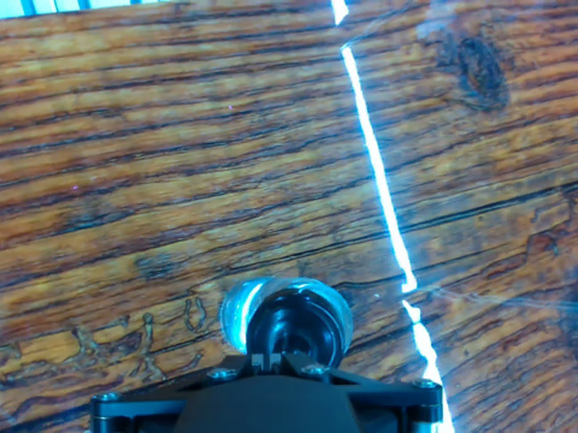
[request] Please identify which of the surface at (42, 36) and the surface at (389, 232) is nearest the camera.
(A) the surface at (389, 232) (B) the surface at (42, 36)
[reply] (B) the surface at (42, 36)
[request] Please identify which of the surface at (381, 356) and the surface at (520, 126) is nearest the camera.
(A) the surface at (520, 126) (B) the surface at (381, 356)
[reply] (B) the surface at (381, 356)
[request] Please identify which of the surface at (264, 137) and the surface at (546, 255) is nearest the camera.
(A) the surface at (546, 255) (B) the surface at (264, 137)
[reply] (B) the surface at (264, 137)
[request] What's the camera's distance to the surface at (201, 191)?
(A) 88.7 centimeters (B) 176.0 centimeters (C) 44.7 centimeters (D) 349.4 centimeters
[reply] (C) 44.7 centimeters
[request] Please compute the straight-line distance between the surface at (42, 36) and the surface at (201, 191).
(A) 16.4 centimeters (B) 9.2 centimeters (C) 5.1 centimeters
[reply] (A) 16.4 centimeters
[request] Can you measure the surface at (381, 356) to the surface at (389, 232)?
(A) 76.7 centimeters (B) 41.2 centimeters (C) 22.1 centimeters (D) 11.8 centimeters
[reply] (D) 11.8 centimeters
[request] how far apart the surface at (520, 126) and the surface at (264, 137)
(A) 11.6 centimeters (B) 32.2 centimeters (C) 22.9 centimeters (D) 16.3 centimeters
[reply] (B) 32.2 centimeters
